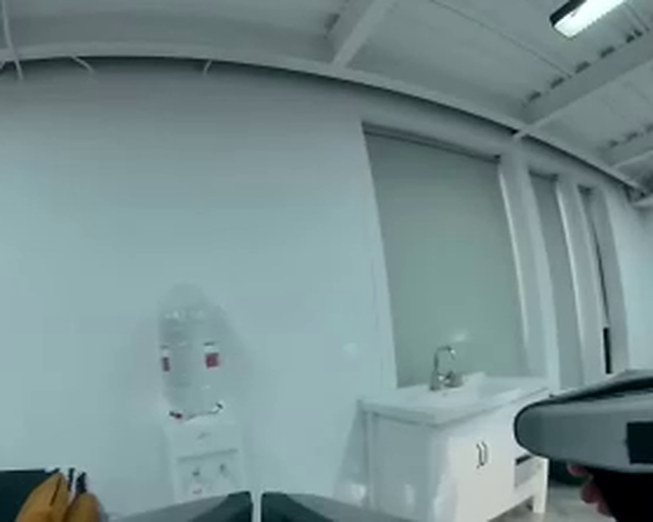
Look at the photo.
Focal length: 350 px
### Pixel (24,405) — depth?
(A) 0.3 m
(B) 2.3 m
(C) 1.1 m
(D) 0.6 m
C

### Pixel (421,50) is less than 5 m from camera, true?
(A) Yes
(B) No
A

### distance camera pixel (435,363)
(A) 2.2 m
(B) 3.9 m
A

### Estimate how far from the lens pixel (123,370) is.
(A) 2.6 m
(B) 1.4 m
B

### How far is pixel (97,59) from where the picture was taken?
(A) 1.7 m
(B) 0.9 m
A

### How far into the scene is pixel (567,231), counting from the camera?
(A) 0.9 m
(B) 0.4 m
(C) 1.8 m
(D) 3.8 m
D

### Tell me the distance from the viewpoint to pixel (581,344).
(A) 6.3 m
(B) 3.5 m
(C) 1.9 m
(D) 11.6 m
B

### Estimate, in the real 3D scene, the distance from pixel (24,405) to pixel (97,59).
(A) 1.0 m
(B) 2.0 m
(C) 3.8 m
B

